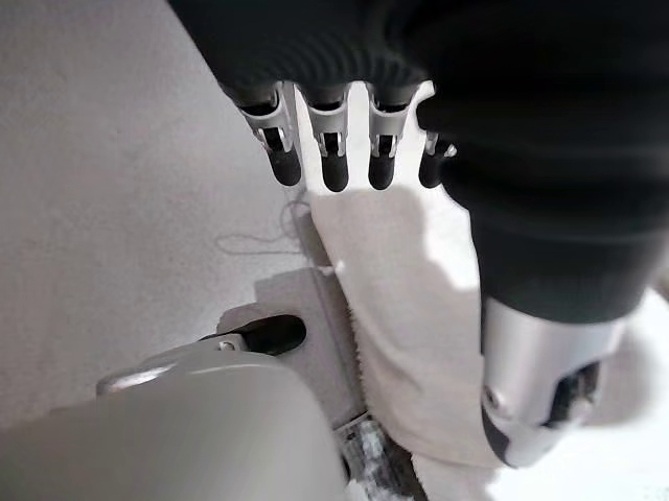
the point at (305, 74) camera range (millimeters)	74
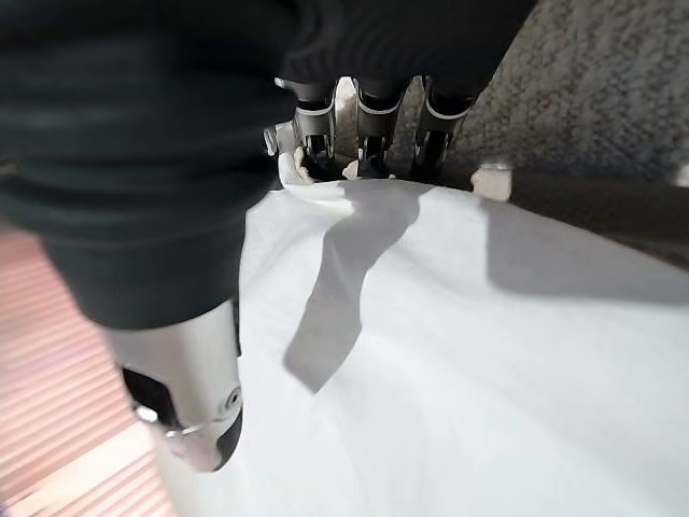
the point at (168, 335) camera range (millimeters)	67
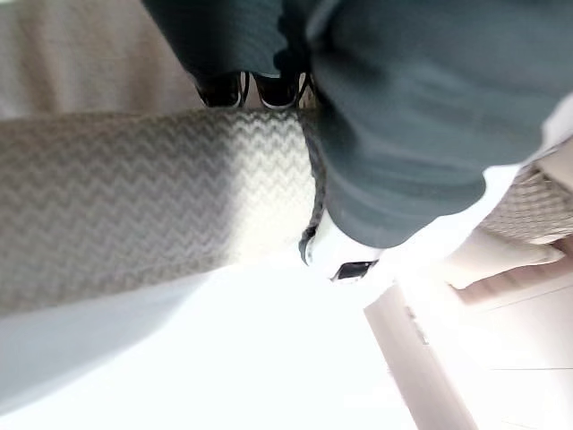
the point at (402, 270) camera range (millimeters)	120
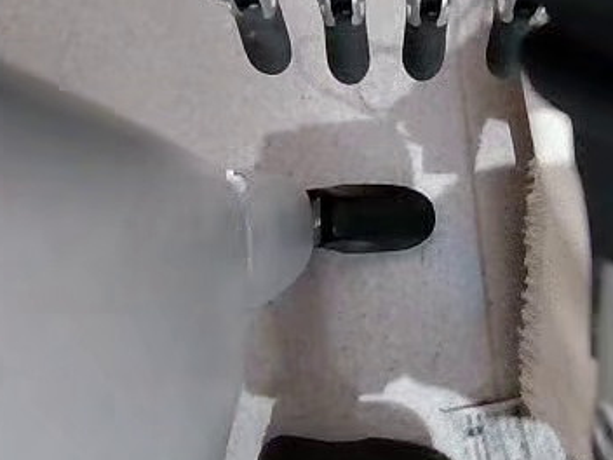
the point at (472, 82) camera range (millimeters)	564
